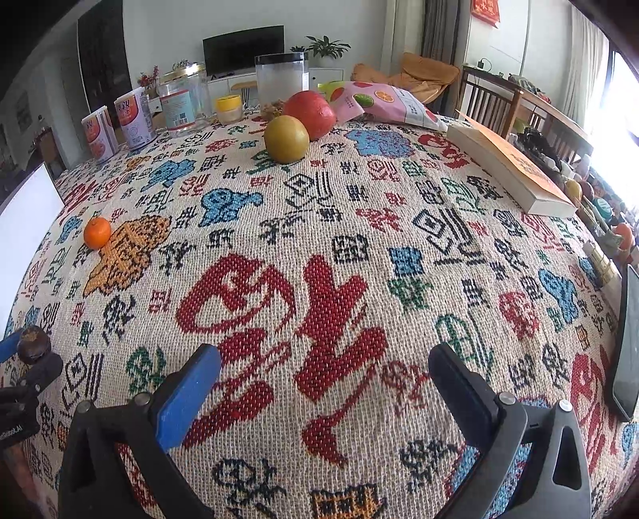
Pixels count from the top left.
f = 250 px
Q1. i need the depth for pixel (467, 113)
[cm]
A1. ~147.7 cm.

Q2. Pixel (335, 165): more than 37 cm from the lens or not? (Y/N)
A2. N.

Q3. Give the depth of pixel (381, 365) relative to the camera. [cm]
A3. ~11.6 cm.

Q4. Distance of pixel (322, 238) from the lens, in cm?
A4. ~16.4 cm.

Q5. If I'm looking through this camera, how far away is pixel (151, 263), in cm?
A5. ~15.2 cm.

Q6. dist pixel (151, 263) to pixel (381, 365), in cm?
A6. ~17.1 cm.

